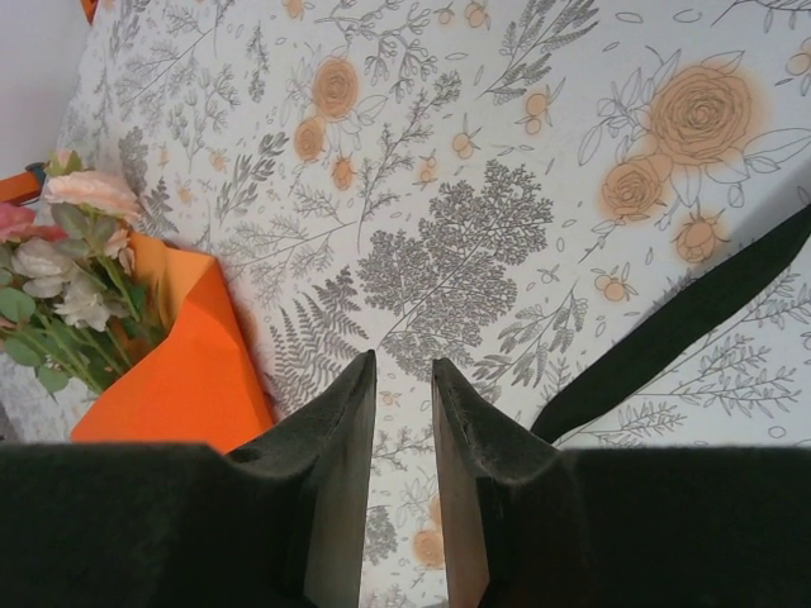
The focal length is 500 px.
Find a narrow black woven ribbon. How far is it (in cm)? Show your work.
Location: (727, 288)
Edge pixels: (661, 306), (690, 343)
Span in the image = √((690 - 661)² + (343 - 306)²) = 47 px
Physical span ≈ 2.3 cm
Depth = focal length × physical span / span in the image = 500 × 2.3 / 47 = 24.5 cm
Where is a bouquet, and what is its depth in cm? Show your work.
Location: (77, 319)
Edge pixels: (84, 169), (84, 383)
Span in the image = 383 - 169 = 214 px
Physical span ≈ 20.6 cm
Depth = focal length × physical span / span in the image = 500 × 20.6 / 214 = 48.1 cm
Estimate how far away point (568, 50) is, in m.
0.250
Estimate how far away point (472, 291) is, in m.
0.306
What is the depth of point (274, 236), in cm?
39.2
